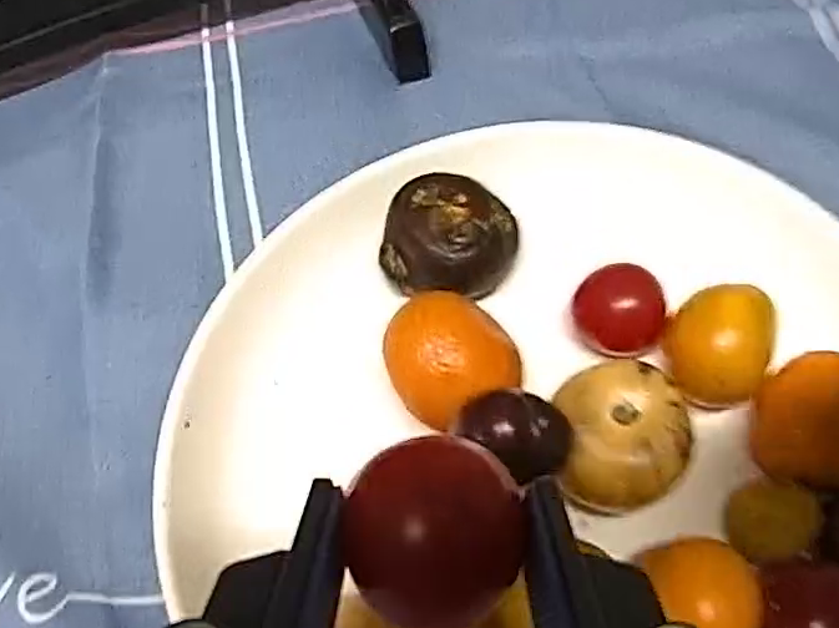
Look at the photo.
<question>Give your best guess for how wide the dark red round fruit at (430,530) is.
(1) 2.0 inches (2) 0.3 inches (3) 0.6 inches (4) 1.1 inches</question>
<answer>(4) 1.1 inches</answer>
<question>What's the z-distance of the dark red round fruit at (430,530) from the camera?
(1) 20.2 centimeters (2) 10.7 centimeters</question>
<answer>(2) 10.7 centimeters</answer>
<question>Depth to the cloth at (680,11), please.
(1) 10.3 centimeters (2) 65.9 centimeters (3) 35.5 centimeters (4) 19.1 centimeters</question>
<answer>(3) 35.5 centimeters</answer>
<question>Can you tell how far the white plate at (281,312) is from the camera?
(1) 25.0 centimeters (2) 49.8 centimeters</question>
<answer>(1) 25.0 centimeters</answer>
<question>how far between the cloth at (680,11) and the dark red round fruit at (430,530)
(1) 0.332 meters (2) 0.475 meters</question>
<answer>(1) 0.332 meters</answer>
